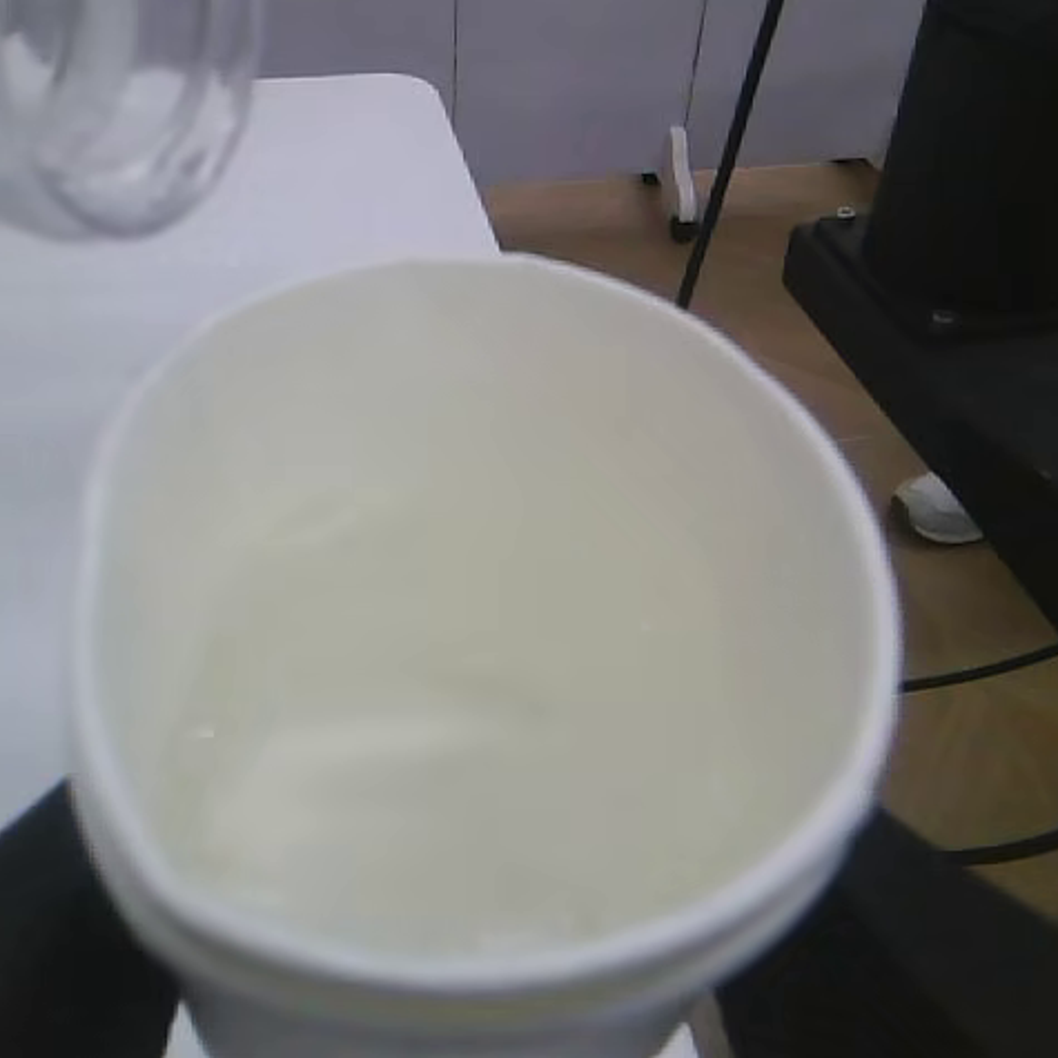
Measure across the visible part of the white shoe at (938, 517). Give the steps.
Physical span ~ 10.2 cm
Edge pixels: (909, 482), (960, 544)
Apparent span = sqrt((960 - 909)**2 + (544 - 482)**2) = 80 px
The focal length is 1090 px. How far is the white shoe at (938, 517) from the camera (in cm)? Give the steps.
Depth = focal length * physical span / apparent span = 1090 * 10.2 / 80 = 139.0 cm
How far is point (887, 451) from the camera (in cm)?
160.5
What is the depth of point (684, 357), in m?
0.11
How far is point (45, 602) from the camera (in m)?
0.31
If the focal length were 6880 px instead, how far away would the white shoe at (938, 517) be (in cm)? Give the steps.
Depth = focal length * physical span / apparent span = 6880 * 10.2 / 80 = 877.2 cm
